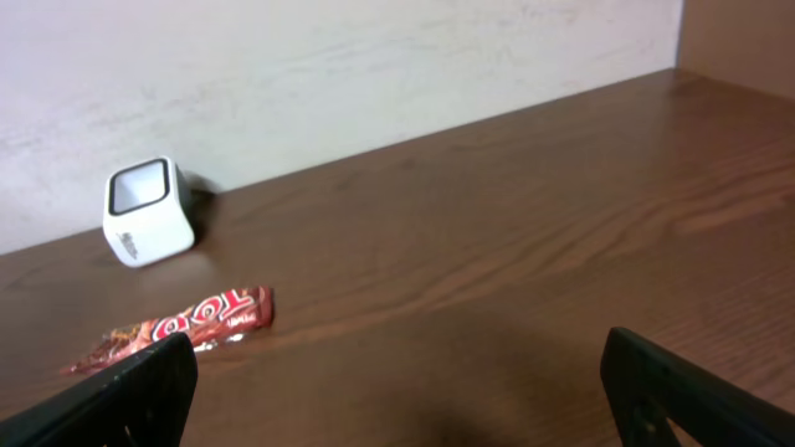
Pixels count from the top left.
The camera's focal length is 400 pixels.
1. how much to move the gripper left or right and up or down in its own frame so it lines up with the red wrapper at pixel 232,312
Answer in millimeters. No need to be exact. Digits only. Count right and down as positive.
[-137, 139]
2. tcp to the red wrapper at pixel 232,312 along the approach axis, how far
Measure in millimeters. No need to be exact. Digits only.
204
